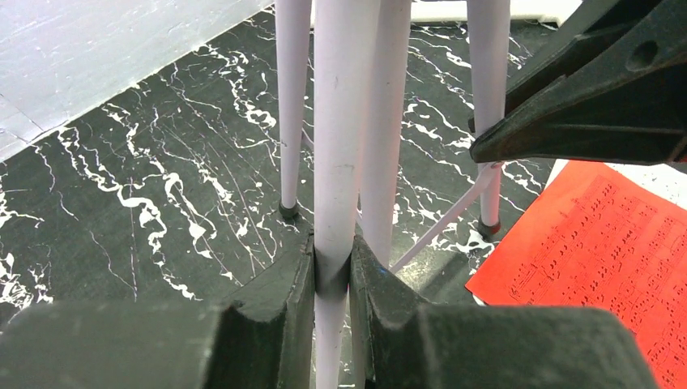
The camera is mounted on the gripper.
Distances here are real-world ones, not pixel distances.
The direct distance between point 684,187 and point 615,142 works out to 30.4 centimetres.
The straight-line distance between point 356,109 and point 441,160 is 31.8 centimetres.
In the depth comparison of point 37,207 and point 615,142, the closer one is point 615,142.
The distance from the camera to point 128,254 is 35.0 centimetres.
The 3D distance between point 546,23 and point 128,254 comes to 61.1 centimetres.
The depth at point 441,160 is 38.6 centimetres.
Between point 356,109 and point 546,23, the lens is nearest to point 356,109.
